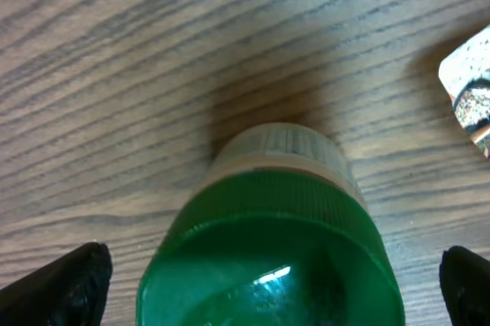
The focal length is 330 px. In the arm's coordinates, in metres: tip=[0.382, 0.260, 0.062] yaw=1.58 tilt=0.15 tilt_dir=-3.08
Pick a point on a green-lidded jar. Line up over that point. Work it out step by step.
Green-lidded jar: at (270, 258)
Where the gripper would land: (281, 262)
Error right in the image ~ -0.002 m
Error up in the image ~ 0.012 m
Image right, in the arm's axes = (cos(yaw), sin(yaw)) = (cos(1.58), sin(1.58)) = (-0.009, 1.000)
Image up, in the arm's axes = (-sin(yaw), cos(yaw)) = (-1.000, -0.009)
Move = error right * image right + error up * image up = -0.002 * (-0.009, 1.000) + 0.012 * (-1.000, -0.009) = (-0.012, -0.002) m
Goal = tip + move = (0.382, 0.260) + (-0.012, -0.002) = (0.370, 0.258) m
Distance to move = sqrt((-0.012)**2 + (-0.002)**2) = 0.012 m
Lined up before the move (within 0.02 m)? 0.012 < 0.02, so yes
